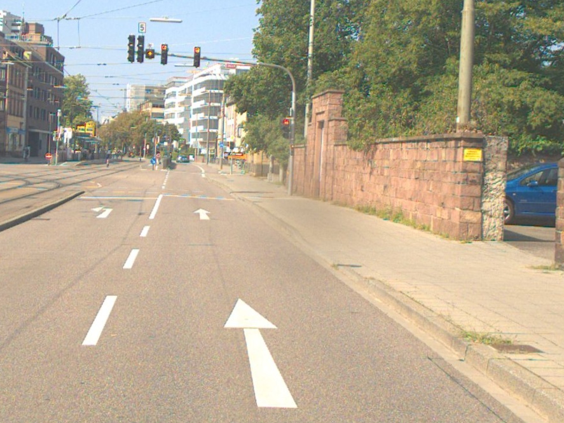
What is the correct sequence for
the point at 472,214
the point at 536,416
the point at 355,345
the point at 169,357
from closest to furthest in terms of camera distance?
1. the point at 536,416
2. the point at 169,357
3. the point at 355,345
4. the point at 472,214

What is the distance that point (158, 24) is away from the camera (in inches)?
1688

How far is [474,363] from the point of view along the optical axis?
8267 millimetres

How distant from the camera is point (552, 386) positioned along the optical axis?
6.93 meters

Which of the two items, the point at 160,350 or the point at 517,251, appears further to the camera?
the point at 517,251

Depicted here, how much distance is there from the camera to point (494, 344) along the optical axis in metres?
8.47

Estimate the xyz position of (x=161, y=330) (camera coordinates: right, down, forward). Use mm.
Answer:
(-1112, 1043, 9443)

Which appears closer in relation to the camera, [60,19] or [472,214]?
[472,214]

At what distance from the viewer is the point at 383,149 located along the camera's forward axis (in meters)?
27.6

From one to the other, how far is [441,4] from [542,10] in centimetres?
745

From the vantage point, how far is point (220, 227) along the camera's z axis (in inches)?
922

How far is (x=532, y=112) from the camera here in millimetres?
39011

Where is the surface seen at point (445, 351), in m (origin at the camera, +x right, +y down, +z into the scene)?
(1.35, 1.11, 8.78)

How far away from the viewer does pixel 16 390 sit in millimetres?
6850

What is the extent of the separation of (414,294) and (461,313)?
1.30 m

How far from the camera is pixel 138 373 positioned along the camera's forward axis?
7.50 meters

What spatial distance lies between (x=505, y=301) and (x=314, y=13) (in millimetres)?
43854

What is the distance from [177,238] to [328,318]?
402 inches

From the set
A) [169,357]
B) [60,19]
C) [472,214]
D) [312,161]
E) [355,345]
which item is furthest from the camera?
[312,161]

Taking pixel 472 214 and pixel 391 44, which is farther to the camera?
pixel 391 44

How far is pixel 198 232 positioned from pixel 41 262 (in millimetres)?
6910

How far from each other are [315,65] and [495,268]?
40.6 metres

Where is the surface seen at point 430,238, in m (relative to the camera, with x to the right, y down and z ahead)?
(2.85, 0.50, 20.18)
